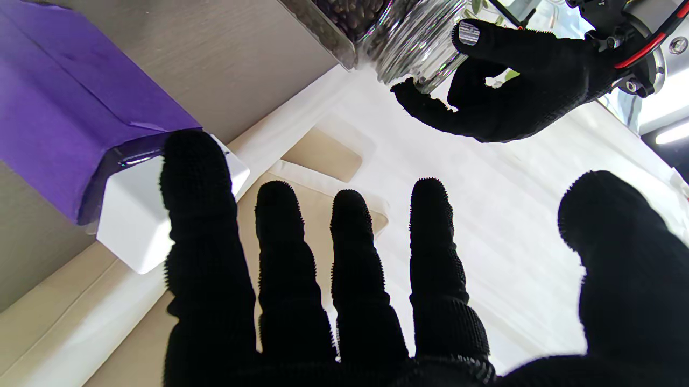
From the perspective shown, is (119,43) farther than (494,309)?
No

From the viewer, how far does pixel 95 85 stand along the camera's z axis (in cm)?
13.5

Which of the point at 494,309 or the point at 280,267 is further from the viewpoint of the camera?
the point at 494,309

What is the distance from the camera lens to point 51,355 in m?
0.345

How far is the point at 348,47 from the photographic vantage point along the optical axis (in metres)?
0.218

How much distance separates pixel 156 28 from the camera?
20.8cm

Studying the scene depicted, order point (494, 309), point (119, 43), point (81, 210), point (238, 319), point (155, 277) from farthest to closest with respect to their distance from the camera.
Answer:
point (494, 309) > point (155, 277) > point (119, 43) > point (81, 210) > point (238, 319)

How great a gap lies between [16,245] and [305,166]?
34.6 centimetres

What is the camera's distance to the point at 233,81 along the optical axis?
1.100 ft

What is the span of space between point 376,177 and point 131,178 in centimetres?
43.5

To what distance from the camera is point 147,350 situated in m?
0.382

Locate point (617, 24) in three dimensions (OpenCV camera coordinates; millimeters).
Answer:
(199, -125, 217)

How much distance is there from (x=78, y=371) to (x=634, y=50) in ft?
2.118

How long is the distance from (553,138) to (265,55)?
73.6 centimetres

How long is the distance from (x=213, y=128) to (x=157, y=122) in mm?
254

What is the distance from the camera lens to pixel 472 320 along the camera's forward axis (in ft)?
0.315

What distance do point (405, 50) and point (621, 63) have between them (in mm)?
160

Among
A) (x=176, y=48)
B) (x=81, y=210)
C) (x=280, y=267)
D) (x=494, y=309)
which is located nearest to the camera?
(x=280, y=267)

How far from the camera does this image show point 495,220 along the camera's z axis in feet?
1.985

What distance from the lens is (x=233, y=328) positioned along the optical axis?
0.068 metres

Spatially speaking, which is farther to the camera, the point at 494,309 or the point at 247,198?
the point at 494,309

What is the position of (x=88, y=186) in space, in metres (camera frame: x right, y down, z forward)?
(-0.119, -0.002, 0.131)

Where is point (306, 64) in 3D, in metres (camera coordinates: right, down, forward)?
(-0.071, -0.201, 0.466)
